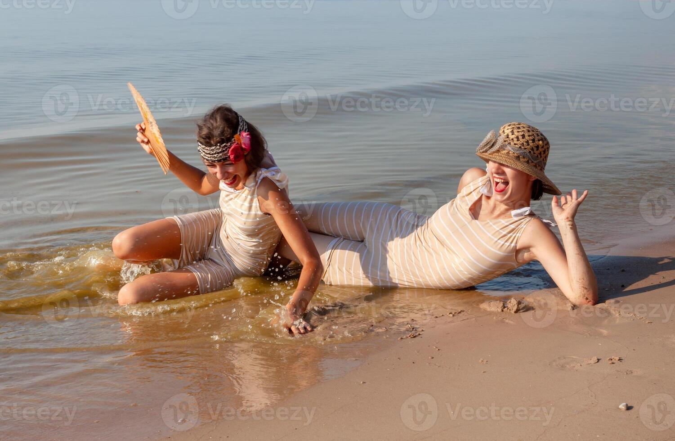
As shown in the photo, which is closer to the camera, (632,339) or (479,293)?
(632,339)

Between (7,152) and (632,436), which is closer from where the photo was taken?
(632,436)

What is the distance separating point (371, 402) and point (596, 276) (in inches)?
90.6

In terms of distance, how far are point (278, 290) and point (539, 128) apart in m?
6.40

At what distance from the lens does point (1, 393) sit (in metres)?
3.25

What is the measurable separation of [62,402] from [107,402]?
23 centimetres

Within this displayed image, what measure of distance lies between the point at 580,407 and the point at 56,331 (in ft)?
10.0

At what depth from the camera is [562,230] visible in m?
3.78

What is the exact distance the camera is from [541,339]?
3525mm

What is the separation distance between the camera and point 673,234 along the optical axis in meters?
5.34

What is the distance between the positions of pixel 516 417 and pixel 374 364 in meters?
0.85

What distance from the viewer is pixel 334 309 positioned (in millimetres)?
4230

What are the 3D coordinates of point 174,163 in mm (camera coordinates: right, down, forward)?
(-1092, -385, 4324)

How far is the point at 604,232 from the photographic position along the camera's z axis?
5566mm

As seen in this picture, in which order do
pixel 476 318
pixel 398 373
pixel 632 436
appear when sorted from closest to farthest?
pixel 632 436
pixel 398 373
pixel 476 318

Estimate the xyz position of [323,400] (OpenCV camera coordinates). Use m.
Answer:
(-0.07, 0.84, 3.01)

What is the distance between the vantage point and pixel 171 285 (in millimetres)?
4398

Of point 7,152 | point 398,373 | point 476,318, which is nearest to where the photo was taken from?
point 398,373

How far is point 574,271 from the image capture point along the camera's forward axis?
3.81 meters

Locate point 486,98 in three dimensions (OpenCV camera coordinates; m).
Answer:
(2.77, -2.27, 12.01)

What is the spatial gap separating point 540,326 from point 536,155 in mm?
1011

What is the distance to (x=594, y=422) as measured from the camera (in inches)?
104
